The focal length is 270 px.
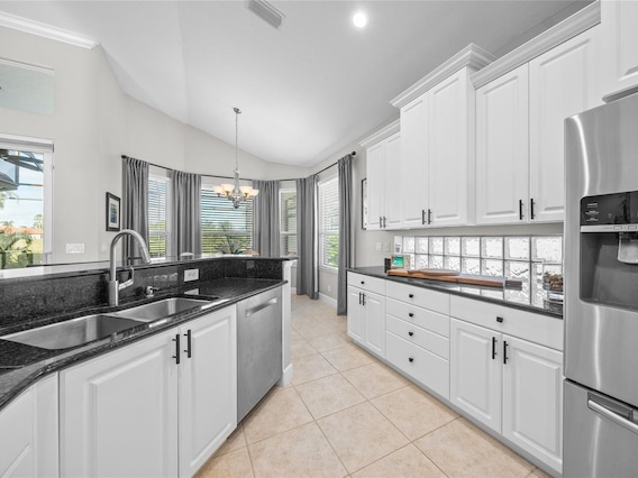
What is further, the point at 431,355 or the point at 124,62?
the point at 124,62

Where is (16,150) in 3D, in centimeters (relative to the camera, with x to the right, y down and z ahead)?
(-320, -93, 304)

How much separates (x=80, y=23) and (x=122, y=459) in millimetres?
4064

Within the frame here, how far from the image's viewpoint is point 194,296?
1.75m

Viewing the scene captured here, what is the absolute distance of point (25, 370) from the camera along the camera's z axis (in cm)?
78

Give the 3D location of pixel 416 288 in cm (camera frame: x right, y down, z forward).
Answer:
(82, 42, 222)

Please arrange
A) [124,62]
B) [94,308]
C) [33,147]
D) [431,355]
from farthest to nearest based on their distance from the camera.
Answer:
[124,62], [33,147], [431,355], [94,308]

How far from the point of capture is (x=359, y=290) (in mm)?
2983

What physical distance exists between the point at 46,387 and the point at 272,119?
4.20 m

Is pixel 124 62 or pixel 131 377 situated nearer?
pixel 131 377

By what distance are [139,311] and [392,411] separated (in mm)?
1813

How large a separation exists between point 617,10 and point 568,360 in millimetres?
1498

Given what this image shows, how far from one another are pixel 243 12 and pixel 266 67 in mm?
643

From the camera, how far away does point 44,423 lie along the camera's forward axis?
2.70ft

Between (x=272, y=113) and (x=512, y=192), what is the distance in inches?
137

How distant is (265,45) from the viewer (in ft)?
9.07

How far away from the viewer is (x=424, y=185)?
2.56m

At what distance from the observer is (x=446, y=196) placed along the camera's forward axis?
91.7 inches

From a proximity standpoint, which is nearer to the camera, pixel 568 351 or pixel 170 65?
pixel 568 351

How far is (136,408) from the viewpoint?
3.59ft

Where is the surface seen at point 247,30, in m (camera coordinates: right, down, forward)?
(-0.68, -2.03, 2.66)

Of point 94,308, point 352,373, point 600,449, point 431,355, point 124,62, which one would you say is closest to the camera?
point 600,449

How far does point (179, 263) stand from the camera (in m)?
2.01
